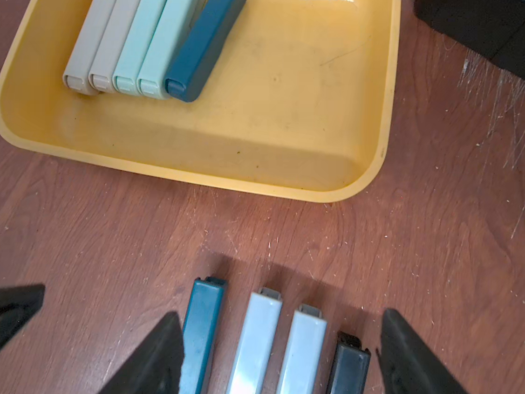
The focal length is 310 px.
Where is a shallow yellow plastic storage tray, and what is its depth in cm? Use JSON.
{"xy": [284, 127], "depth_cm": 32.8}
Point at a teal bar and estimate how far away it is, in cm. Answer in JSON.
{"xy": [207, 297], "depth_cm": 26.2}
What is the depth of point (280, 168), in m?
0.317
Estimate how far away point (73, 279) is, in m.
0.302
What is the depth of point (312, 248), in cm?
29.8
